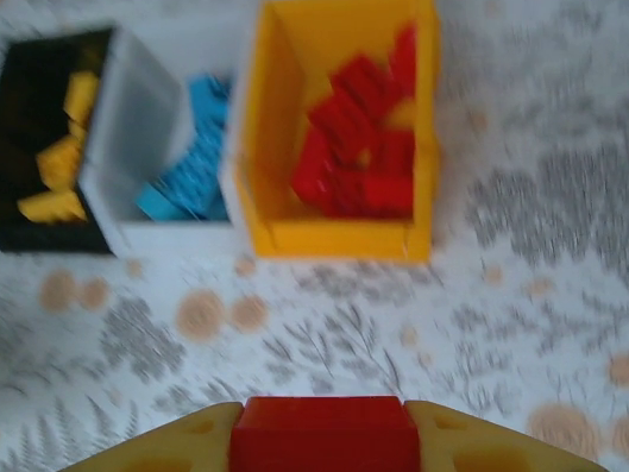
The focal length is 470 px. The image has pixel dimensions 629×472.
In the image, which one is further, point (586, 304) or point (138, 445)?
point (586, 304)

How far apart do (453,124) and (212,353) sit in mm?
251

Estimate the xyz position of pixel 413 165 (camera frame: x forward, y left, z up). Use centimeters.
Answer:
(30.5, -6.5, 4.6)

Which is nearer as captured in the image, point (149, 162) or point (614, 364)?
point (614, 364)

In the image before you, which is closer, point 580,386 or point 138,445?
point 138,445

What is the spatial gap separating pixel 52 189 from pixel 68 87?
0.100 metres

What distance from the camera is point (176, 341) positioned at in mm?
361

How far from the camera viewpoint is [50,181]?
0.415m

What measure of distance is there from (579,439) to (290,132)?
28.1cm

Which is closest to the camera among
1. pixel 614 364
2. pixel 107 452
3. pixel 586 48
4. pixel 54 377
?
pixel 107 452

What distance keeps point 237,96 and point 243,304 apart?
15.2 cm

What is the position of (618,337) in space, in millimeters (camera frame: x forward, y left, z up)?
(278, -185, -62)

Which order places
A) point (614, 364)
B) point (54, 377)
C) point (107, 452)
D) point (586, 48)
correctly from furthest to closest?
1. point (54, 377)
2. point (586, 48)
3. point (614, 364)
4. point (107, 452)

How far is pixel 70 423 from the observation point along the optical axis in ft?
1.202

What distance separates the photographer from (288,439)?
0.073 m

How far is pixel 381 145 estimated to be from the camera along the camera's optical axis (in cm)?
33.0

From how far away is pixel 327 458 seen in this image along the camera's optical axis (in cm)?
7.3

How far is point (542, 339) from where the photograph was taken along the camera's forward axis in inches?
11.38

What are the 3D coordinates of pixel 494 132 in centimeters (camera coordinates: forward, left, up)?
(33.8, -13.1, 7.5)

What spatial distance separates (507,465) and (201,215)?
303 mm

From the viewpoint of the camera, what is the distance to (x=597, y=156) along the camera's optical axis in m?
0.313

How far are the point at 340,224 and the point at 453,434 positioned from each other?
22.9 cm

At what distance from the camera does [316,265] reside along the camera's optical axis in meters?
0.347
